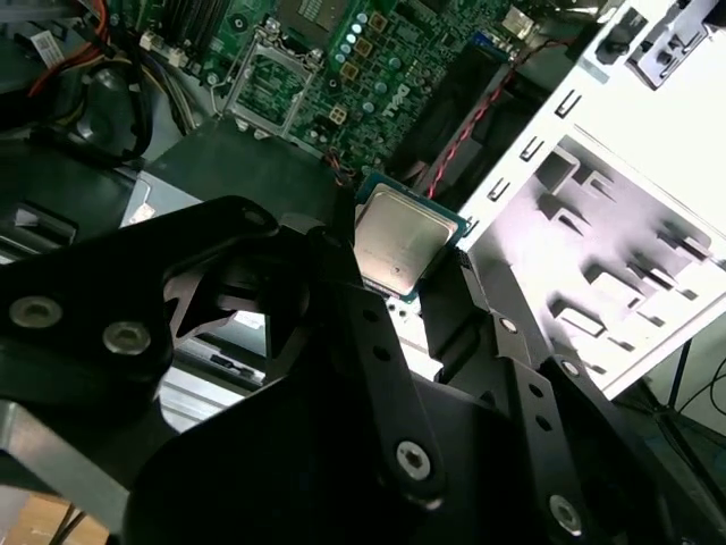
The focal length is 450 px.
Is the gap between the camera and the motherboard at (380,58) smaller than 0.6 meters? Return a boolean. true
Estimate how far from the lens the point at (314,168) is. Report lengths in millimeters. 347
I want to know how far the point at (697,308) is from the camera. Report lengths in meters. 0.449
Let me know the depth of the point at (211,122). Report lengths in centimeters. 30.6
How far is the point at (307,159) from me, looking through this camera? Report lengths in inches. 13.9
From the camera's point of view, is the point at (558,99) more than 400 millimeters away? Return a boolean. false
